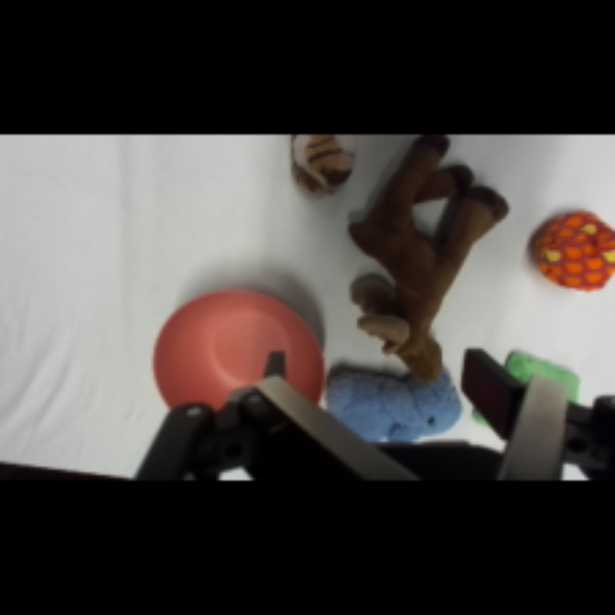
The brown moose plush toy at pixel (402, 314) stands 7 centimetres high.
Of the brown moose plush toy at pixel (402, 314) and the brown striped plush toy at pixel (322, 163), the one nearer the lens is the brown striped plush toy.
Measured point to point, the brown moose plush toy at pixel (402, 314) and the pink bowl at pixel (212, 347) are 21 centimetres apart.
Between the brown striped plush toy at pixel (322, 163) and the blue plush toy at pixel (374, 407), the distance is 24 centimetres.
